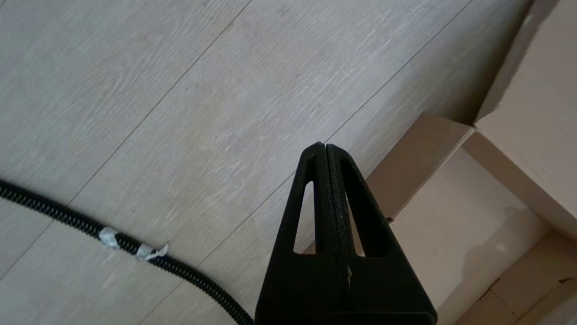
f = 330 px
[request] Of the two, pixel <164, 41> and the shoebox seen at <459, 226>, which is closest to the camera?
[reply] pixel <164, 41>
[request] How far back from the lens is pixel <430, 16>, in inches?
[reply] 16.7 in
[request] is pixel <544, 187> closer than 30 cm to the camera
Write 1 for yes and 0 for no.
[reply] 0
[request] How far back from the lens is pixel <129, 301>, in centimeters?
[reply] 55.6 cm
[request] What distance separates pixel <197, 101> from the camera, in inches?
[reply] 17.7 in
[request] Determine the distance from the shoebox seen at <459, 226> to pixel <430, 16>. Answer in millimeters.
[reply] 324 mm
